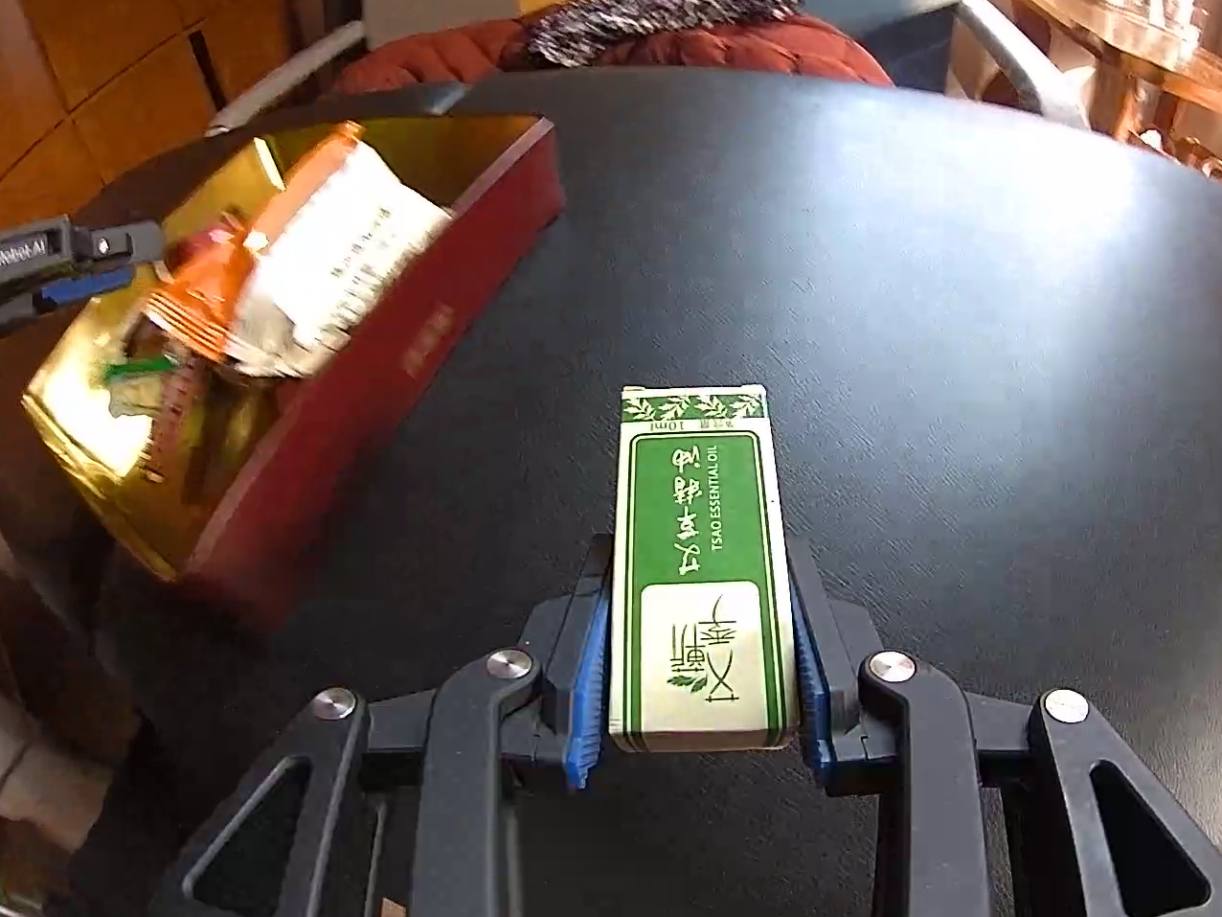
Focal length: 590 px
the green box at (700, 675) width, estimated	3.0 centimetres
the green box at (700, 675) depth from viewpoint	8.5 centimetres
